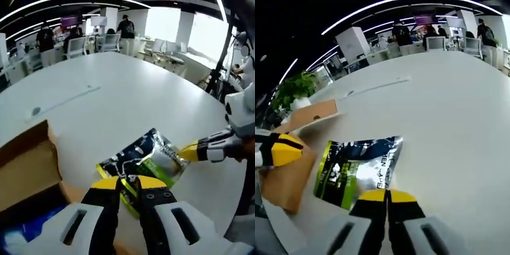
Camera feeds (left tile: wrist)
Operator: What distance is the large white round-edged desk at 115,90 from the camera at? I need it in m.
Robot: Approx. 0.367 meters.
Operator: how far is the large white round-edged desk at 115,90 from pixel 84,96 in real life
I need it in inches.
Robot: Approx. 4.1 inches.
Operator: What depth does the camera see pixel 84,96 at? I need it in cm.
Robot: Approx. 33.5 centimeters.
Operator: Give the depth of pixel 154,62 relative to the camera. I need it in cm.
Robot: Approx. 321.0 centimeters.
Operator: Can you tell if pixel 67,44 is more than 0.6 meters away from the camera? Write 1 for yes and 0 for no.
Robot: 1
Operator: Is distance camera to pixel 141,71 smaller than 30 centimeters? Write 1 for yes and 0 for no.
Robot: 0
